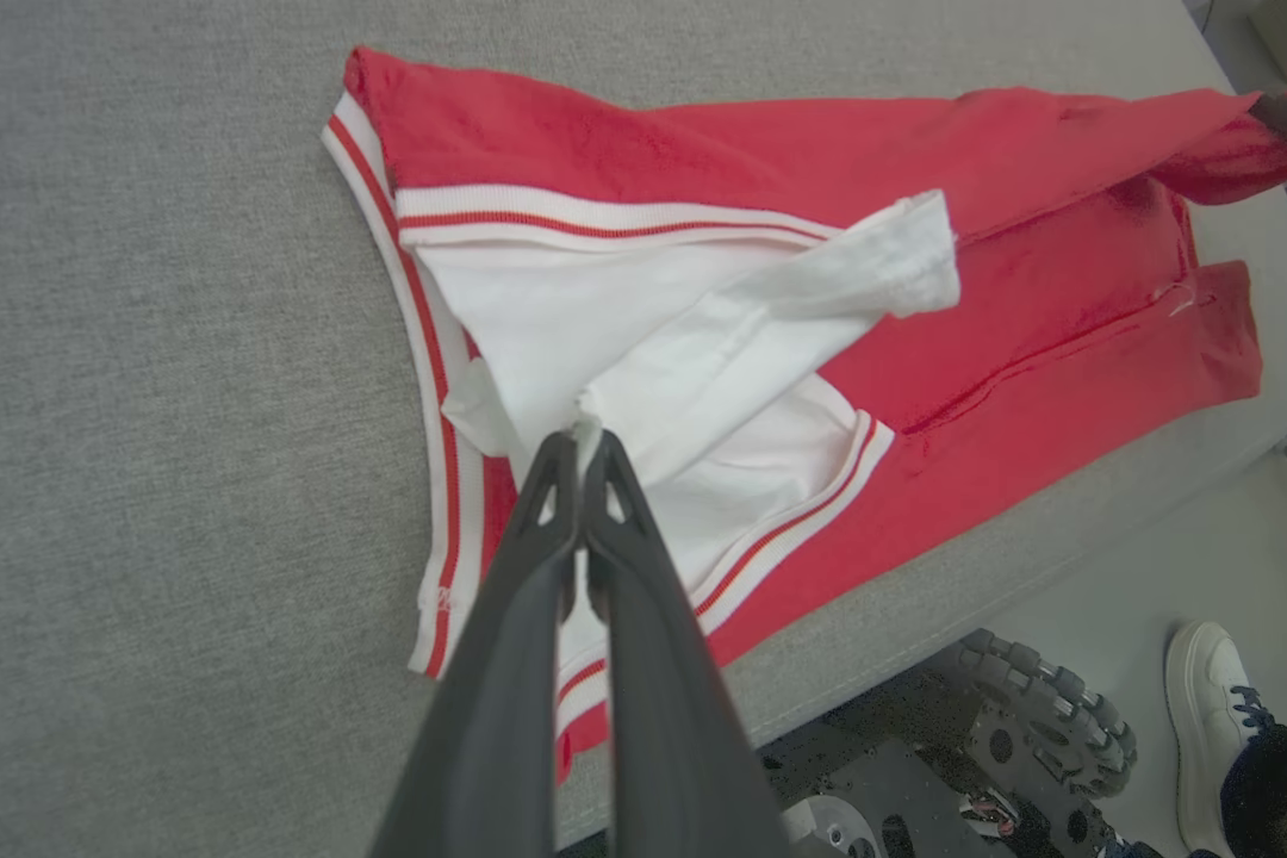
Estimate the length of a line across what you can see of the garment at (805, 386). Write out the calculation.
True size ≈ 19.7 cm
Edge pixels: (794, 619), (820, 100)
Apparent size = sqrt((820 - 794)^2 + (619 - 100)^2) = 520 px
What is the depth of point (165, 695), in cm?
14.2
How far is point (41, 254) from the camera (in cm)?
14.6
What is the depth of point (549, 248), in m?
0.171
